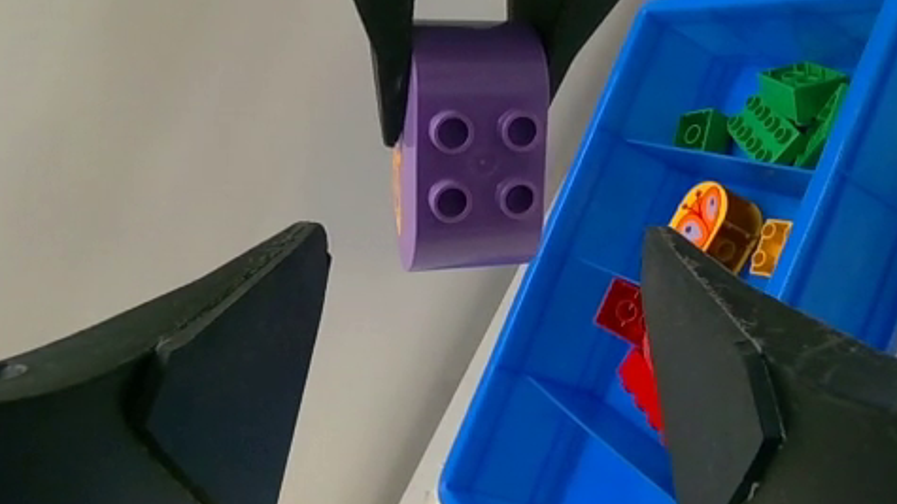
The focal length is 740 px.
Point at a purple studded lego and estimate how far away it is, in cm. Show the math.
Location: (473, 142)
Edge pixels: (464, 266), (476, 26)
Apparent size = √((476 - 464)² + (266 - 26)²) = 240 px
Real size ≈ 5.7 cm
Distance = focal length · real size / apparent size = 740 · 5.7 / 240 = 17.6 cm
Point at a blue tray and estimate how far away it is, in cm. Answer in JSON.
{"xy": [556, 476], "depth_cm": 48.4}
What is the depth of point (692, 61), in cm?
49.6
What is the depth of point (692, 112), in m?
0.497
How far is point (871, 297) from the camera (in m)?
0.333
